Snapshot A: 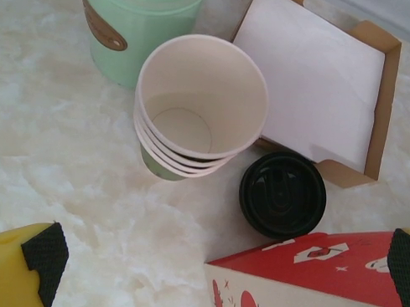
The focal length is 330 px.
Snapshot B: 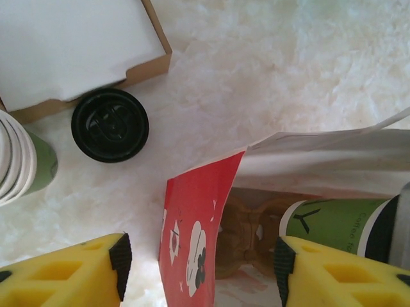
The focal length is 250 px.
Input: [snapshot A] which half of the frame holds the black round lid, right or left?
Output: right
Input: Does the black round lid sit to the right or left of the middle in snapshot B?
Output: left
